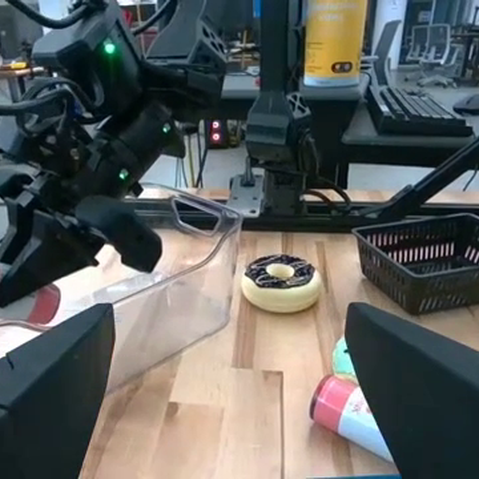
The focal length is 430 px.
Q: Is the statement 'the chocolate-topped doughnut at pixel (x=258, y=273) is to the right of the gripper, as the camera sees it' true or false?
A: true
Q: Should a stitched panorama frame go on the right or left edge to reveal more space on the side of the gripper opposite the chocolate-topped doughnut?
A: left
